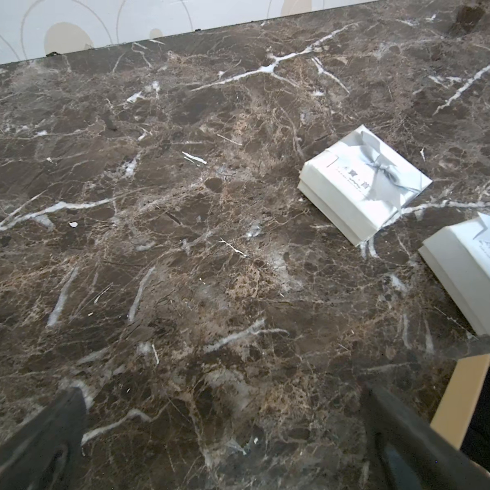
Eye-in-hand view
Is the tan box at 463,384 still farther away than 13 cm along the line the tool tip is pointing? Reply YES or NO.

NO

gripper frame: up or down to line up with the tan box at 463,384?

down

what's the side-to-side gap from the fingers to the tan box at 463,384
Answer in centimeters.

right: 15.5 cm

